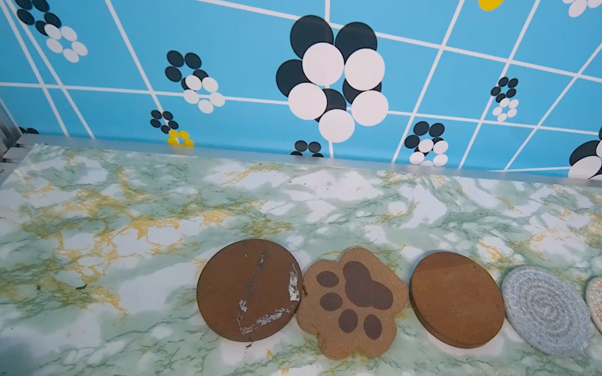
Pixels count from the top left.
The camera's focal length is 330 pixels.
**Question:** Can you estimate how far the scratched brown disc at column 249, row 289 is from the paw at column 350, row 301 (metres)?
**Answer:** 0.11 metres

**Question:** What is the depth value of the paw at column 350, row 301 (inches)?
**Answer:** 14 inches

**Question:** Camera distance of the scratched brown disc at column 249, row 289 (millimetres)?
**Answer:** 367 millimetres

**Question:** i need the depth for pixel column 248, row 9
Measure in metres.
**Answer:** 0.42 metres

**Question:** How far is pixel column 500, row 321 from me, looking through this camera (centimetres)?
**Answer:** 34 centimetres

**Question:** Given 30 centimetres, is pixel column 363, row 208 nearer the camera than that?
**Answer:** nope

